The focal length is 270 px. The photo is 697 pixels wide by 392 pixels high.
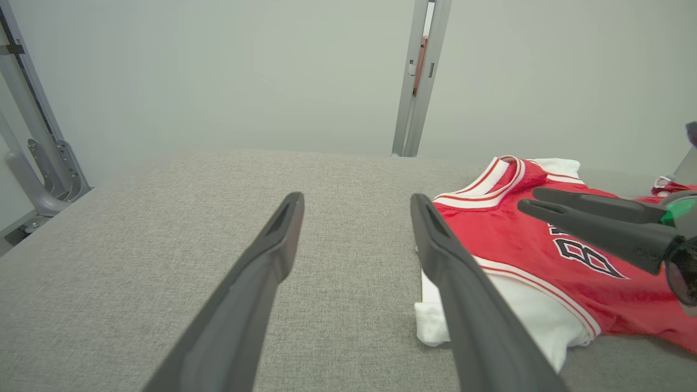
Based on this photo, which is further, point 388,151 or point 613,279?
point 388,151

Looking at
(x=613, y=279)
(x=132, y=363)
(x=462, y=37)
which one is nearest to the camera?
(x=132, y=363)

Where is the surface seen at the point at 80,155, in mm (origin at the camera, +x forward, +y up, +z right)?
(781, 94, -815)

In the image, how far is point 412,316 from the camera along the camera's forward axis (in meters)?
0.21

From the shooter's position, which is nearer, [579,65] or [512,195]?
[512,195]

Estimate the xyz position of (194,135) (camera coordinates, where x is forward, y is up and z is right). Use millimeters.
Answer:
(761, 147, -439)

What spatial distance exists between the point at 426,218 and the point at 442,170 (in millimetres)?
361

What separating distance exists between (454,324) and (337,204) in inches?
10.01

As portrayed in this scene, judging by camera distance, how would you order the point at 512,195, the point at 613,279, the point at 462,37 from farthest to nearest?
the point at 462,37 → the point at 512,195 → the point at 613,279

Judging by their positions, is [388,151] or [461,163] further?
[388,151]

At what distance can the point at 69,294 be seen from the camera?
0.21 m

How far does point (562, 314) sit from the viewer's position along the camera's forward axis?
209 mm

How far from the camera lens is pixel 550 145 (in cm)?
78.6

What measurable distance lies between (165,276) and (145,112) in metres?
0.70

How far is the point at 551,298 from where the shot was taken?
0.22 m

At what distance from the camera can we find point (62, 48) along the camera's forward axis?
631 millimetres

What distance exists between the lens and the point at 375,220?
301 millimetres

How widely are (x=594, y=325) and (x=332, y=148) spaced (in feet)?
2.20

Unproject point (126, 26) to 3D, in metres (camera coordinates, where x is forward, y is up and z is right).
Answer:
(0.616, 0.386, -0.534)

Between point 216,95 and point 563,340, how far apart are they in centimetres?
81.2

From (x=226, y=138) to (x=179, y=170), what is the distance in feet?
1.37

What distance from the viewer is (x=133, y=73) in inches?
26.43

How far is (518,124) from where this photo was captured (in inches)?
29.60
